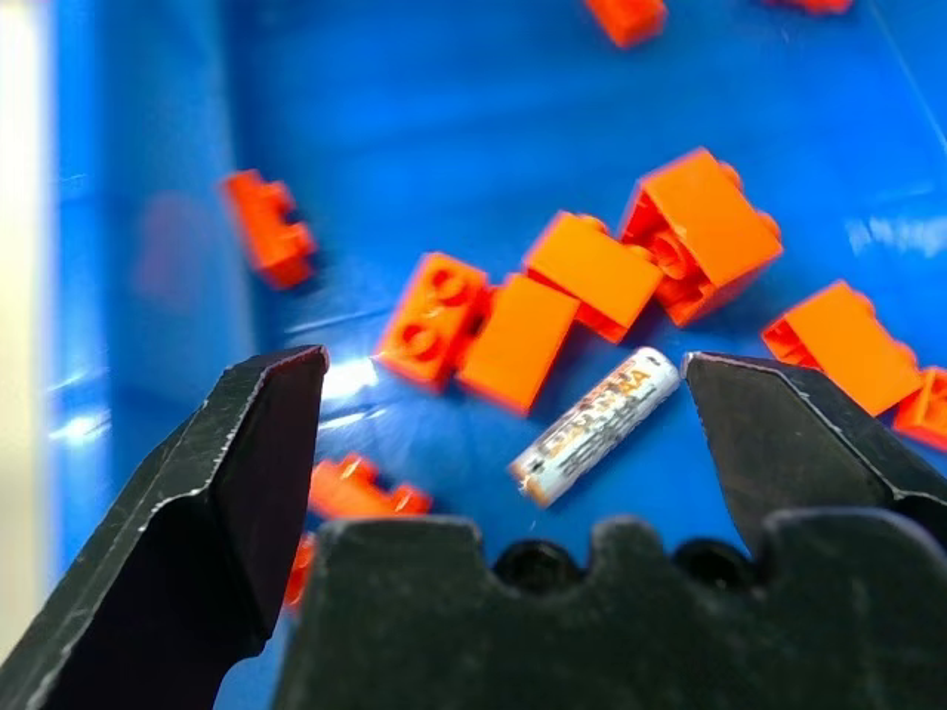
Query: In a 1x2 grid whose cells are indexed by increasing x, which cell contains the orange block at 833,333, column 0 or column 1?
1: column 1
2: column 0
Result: 1
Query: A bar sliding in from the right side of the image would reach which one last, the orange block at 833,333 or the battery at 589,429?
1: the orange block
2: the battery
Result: 2
